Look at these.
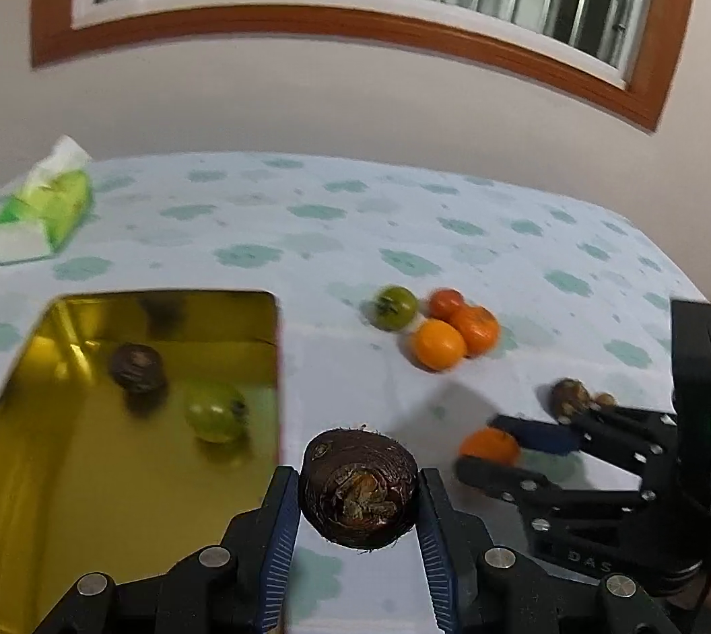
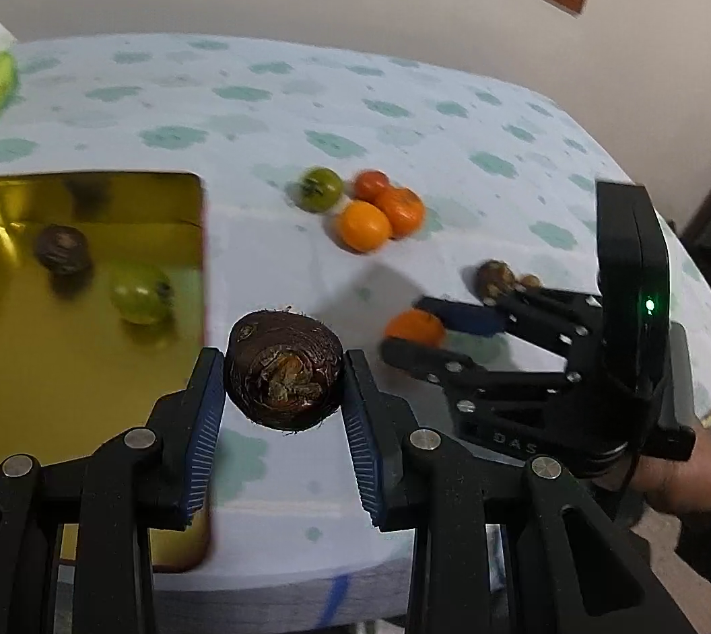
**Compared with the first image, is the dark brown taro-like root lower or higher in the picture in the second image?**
Higher.

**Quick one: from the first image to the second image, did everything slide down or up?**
Up.

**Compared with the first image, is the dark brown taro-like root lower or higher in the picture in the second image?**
Higher.

